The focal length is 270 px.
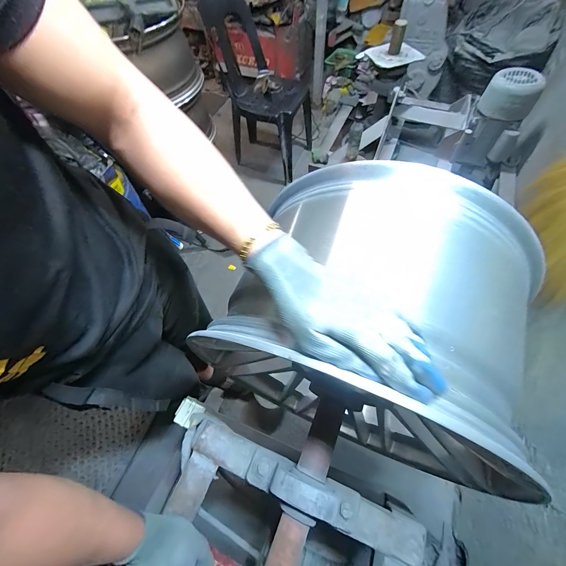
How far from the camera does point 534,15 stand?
120.4cm

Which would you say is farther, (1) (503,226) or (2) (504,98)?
(2) (504,98)

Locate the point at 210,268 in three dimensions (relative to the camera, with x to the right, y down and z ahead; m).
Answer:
(-0.347, -0.067, 1.301)

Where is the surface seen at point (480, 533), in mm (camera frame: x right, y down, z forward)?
(499, 631, 689)

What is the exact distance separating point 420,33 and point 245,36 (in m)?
0.936

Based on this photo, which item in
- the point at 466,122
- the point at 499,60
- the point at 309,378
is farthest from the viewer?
the point at 499,60

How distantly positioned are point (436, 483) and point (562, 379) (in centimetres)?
50.6

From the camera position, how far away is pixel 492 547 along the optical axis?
0.643 meters

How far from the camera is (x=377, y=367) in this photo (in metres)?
0.217

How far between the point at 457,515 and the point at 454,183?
0.954 meters

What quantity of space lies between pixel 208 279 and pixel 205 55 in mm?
1627

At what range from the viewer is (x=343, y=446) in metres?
1.052

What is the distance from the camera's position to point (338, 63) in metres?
1.585

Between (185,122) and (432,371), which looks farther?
(185,122)

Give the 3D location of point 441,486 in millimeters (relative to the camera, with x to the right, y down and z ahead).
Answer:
(500, 646, 865)

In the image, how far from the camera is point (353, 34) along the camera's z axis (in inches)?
68.44

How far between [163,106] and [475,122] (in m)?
1.294

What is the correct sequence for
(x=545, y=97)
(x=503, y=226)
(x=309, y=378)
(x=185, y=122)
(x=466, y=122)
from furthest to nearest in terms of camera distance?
1. (x=466, y=122)
2. (x=545, y=97)
3. (x=309, y=378)
4. (x=503, y=226)
5. (x=185, y=122)

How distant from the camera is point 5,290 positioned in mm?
189

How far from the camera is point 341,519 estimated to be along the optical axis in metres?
0.389

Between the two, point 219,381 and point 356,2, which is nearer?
point 219,381

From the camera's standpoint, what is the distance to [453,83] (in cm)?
138.5

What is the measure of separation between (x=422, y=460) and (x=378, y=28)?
2.214m
